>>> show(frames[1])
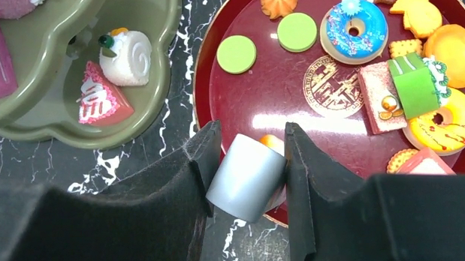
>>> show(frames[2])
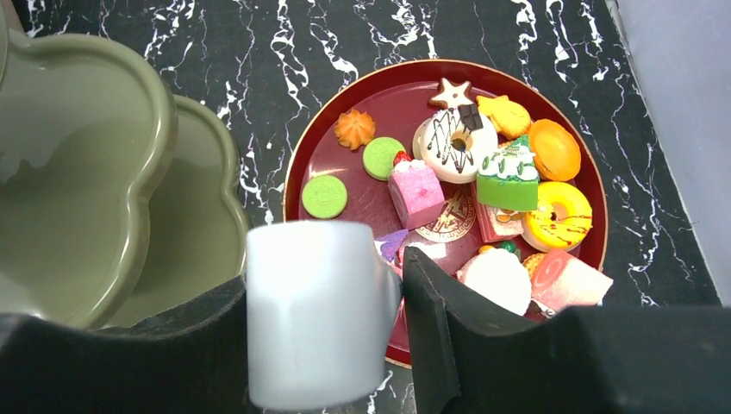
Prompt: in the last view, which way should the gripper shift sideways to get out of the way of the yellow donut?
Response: left

